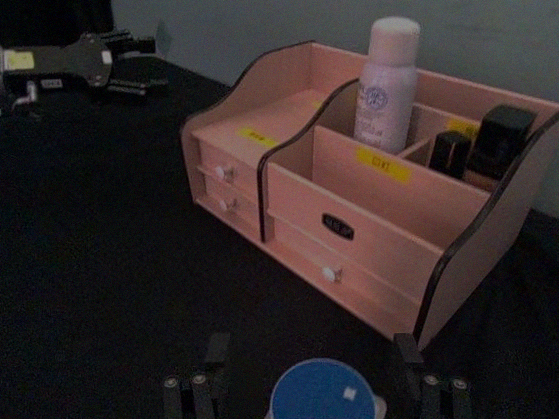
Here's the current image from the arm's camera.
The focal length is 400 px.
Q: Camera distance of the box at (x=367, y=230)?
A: 276 millimetres
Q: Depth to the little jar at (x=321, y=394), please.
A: 207 millimetres
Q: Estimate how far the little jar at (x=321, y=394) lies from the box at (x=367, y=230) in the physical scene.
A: 115 millimetres
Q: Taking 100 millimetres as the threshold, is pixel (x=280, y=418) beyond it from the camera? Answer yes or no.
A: yes
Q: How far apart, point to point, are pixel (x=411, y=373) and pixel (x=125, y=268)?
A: 292 millimetres
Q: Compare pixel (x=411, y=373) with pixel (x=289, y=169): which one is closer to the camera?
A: pixel (x=411, y=373)
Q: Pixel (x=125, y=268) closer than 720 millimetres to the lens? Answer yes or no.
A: yes
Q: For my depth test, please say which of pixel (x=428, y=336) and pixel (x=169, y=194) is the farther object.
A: pixel (x=169, y=194)
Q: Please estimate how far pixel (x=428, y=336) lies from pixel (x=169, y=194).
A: 311 millimetres
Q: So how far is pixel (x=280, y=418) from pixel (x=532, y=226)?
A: 334 millimetres
